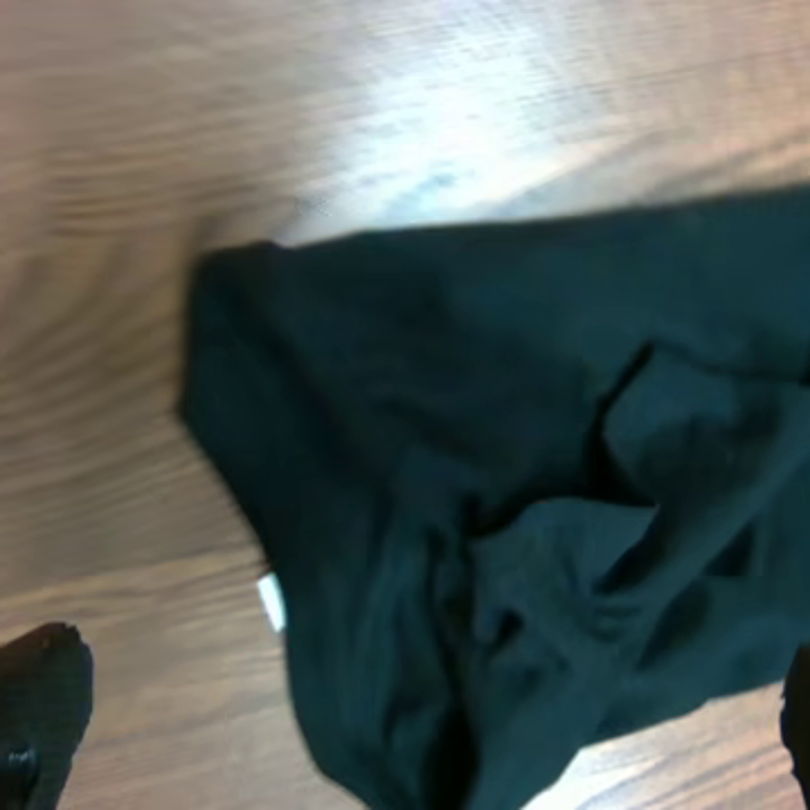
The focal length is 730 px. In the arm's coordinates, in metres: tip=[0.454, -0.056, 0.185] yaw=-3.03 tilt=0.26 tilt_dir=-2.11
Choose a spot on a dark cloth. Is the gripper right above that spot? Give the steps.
Dark cloth: pixel (626, 448)
Going straight down, the gripper lands at: (359, 377)
Error right in the image ≈ 0.102 m
Error up in the image ≈ -0.030 m
Image right, in the arm's axes = (cos(yaw), sin(yaw)) = (cos(-3.03), sin(-3.03)) = (-0.994, -0.111)
Image up, in the arm's axes = (-sin(yaw), cos(yaw)) = (0.111, -0.994)
Move = error right * image right + error up * image up = 0.102 * (-0.994, -0.111) + (-0.030) * (0.111, -0.994) = (-0.105, 0.018) m
Goal = tip + move = (0.454, -0.056) + (-0.105, 0.018) = (0.349, -0.038) m
Distance to move = sqrt((-0.105)^2 + 0.018^2) = 0.107 m
Lined up (within 0.02 m)? 0.107 >= 0.02, so no
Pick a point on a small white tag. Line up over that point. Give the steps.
Small white tag: pixel (271, 595)
Going straight down, the gripper lands at: (359, 377)
Error right in the image ≈ -0.038 m
Error up in the image ≈ -0.092 m
Image right, in the arm's axes = (cos(yaw), sin(yaw)) = (cos(-3.03), sin(-3.03)) = (-0.994, -0.111)
Image up, in the arm's axes = (-sin(yaw), cos(yaw)) = (0.111, -0.994)
Move = error right * image right + error up * image up = -0.038 * (-0.994, -0.111) + (-0.092) * (0.111, -0.994) = (0.028, 0.096) m
Goal = tip + move = (0.454, -0.056) + (0.028, 0.096) = (0.482, 0.040) m
Distance to move = sqrt(0.028^2 + 0.096^2) = 0.100 m
Already lined up (within 0.02 m)? 0.100 >= 0.02, so no
